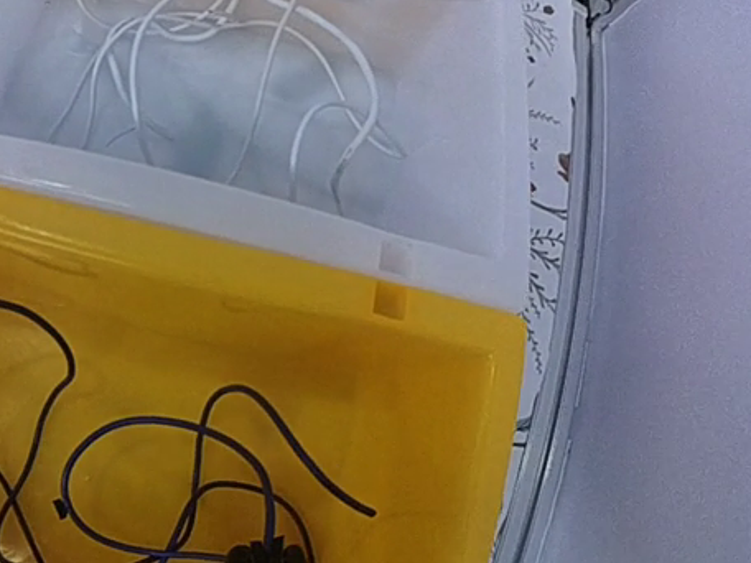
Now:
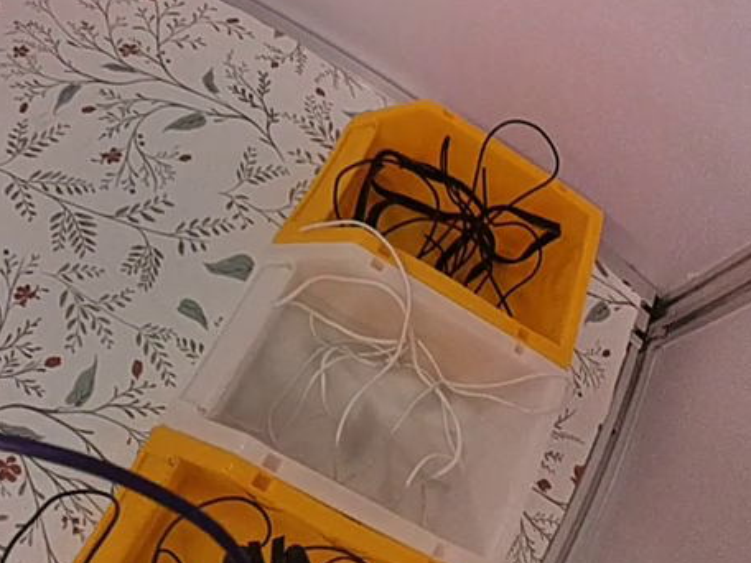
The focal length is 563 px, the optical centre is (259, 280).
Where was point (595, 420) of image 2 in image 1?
[564, 92]
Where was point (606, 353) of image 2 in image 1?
[548, 9]
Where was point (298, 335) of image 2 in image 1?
[68, 34]
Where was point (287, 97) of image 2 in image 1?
out of view
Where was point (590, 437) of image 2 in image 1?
[565, 115]
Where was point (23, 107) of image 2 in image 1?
out of view
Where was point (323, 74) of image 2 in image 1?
out of view
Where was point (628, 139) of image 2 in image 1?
out of view
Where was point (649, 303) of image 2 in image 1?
out of view
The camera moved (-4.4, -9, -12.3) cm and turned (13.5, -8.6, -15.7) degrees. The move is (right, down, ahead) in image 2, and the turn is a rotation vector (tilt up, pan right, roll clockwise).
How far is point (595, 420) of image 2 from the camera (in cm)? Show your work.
Match in image 1: (564, 92)
Lens distortion: too large to triangulate
Estimated depth ≈ 34.5 cm
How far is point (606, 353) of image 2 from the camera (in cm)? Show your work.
Match in image 1: (548, 9)
Lens distortion: too large to triangulate
Estimated depth ≈ 36.7 cm
